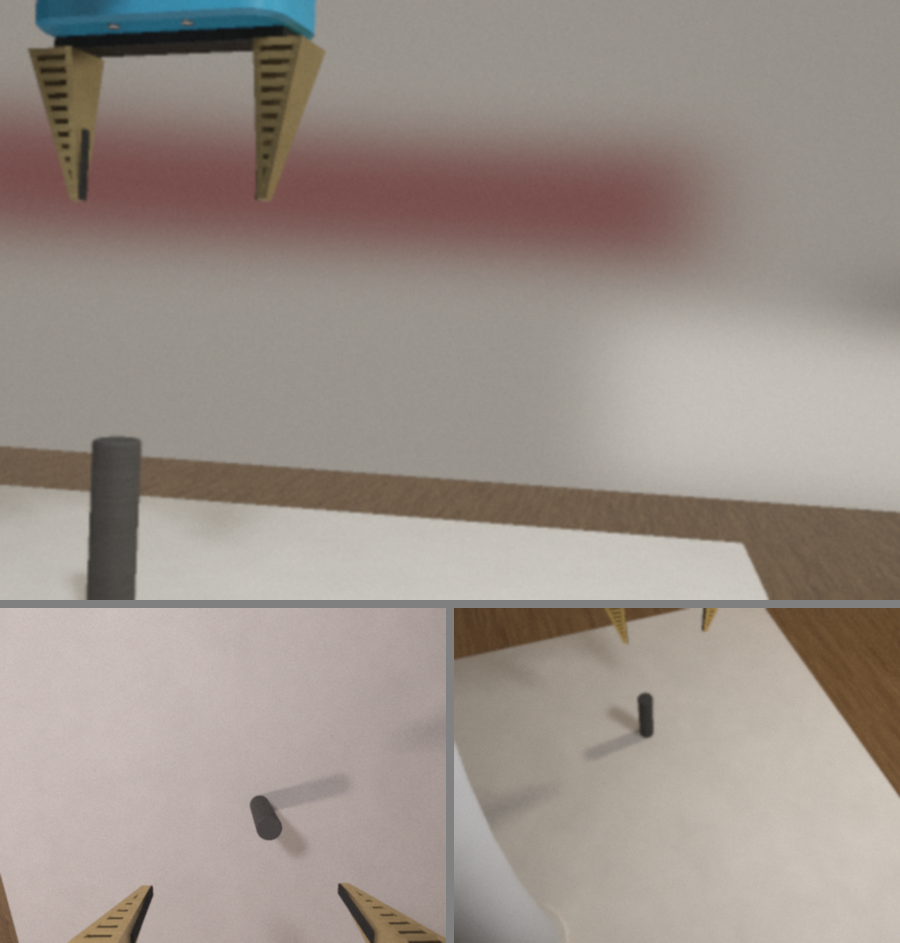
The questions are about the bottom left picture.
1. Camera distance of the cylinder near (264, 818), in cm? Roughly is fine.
24
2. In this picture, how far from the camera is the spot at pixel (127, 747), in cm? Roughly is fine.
31
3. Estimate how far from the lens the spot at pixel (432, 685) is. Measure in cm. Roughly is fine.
29
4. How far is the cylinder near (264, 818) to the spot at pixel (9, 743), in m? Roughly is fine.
0.27
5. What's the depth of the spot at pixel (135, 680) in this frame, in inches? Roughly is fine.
12
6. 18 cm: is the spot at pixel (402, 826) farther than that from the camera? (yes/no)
yes
